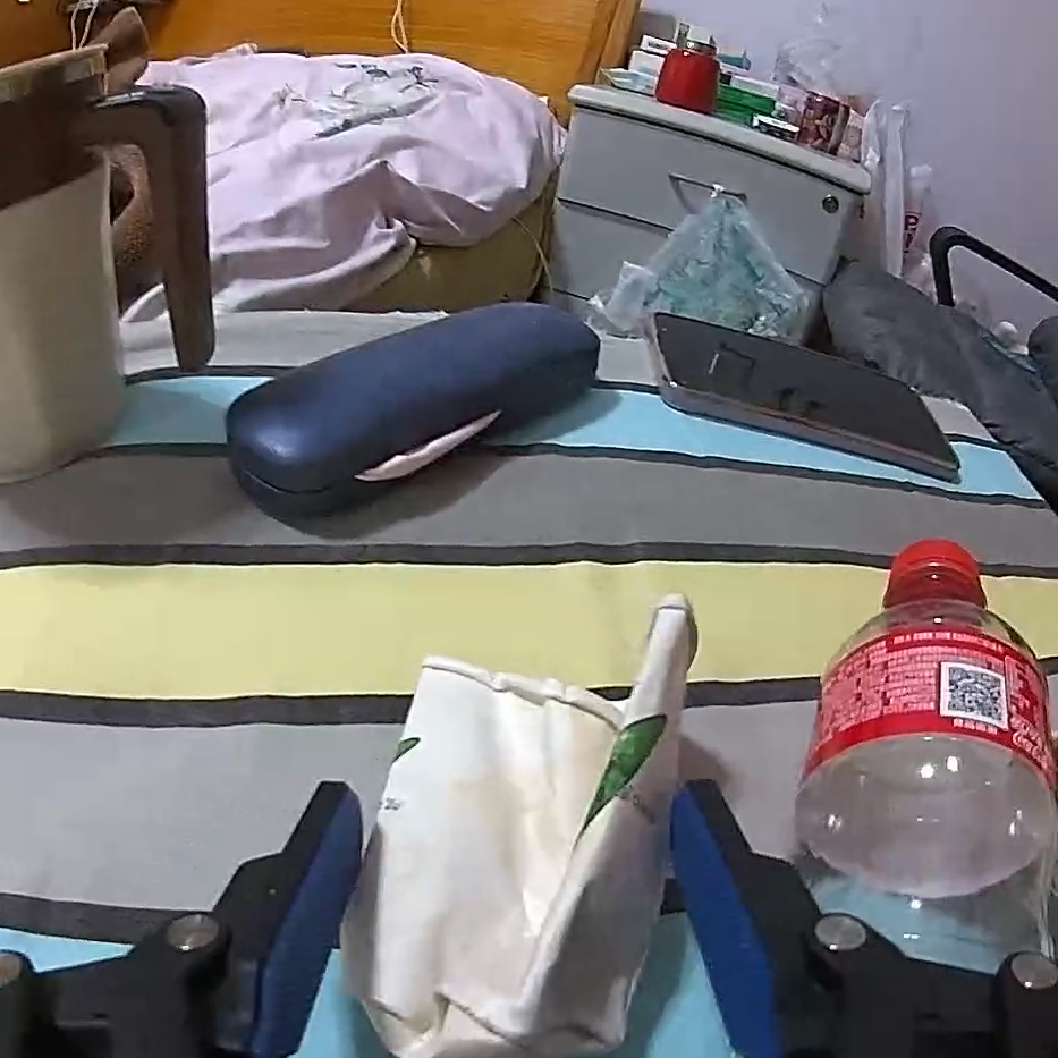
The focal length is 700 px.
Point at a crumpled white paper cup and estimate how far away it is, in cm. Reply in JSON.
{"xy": [513, 856], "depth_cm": 10.3}
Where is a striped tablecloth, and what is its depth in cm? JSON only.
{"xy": [70, 627], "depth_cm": 15.6}
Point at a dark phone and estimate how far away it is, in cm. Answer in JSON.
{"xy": [796, 389], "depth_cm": 29.0}
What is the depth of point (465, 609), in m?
0.183
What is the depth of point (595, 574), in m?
0.200
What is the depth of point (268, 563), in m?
0.182
